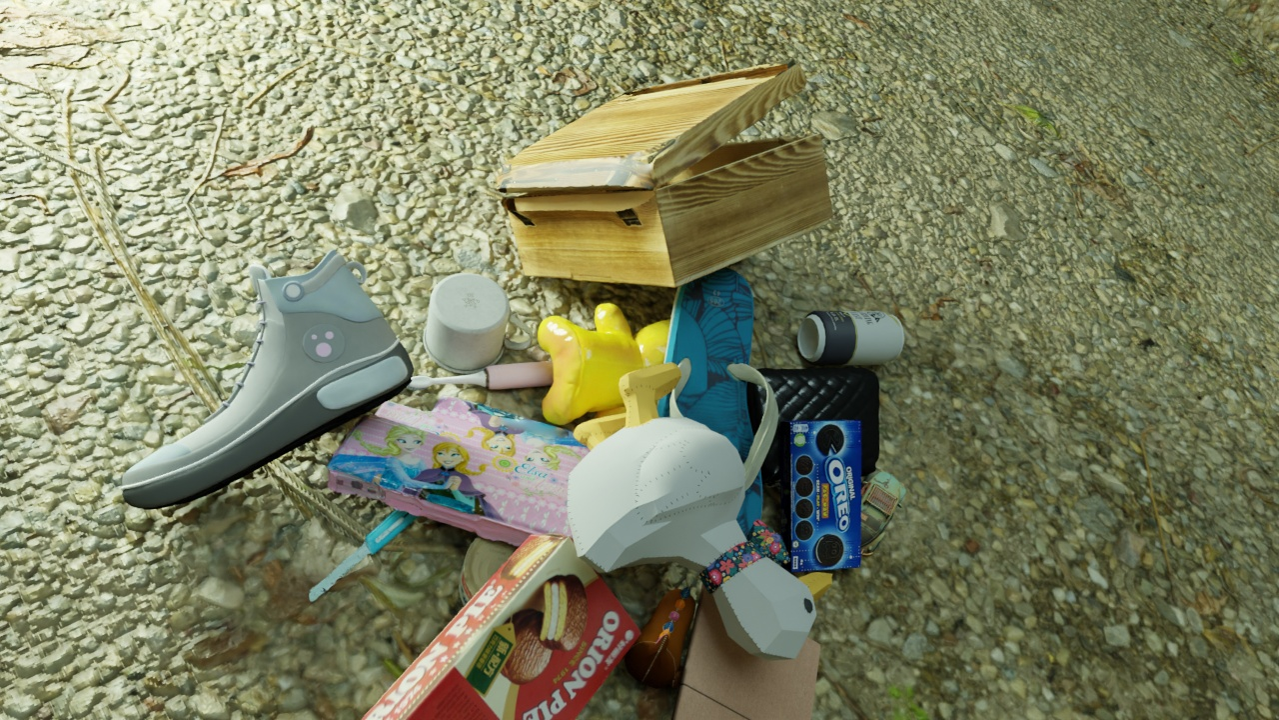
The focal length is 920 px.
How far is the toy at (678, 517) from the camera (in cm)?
77.5
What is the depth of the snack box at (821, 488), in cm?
92.1
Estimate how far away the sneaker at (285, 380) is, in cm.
78.8
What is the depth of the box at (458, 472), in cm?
85.4
